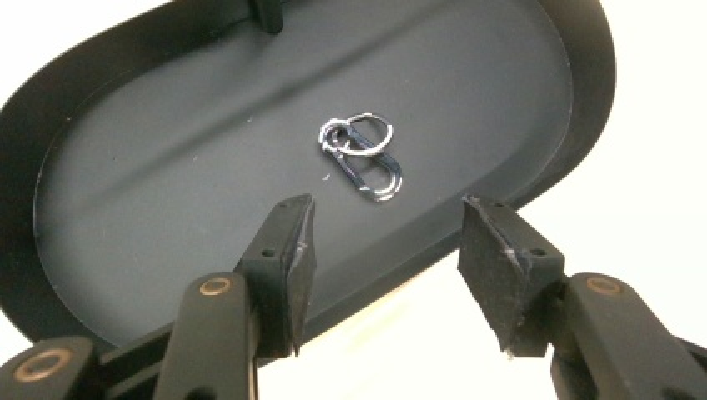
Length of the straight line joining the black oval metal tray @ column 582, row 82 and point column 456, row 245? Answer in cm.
approx. 11.9 centimetres
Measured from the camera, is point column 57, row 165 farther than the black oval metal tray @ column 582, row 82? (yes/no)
no
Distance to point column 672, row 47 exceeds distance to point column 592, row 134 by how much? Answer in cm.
approx. 4.1 centimetres
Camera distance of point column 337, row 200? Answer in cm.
approx. 18.1 centimetres
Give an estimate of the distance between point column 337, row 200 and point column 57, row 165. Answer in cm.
approx. 13.2 centimetres
